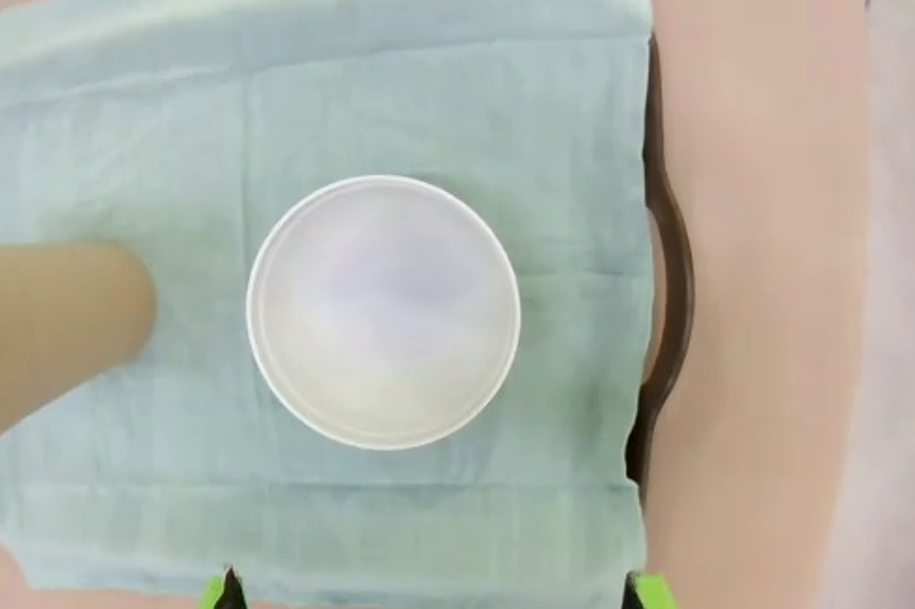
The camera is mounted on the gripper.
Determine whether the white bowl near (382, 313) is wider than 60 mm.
Yes.
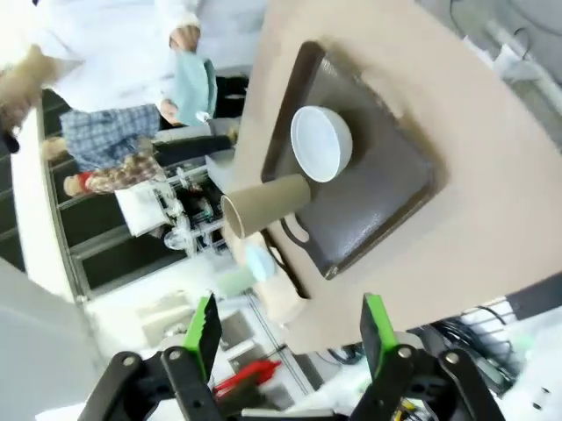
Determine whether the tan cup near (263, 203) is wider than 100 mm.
No.
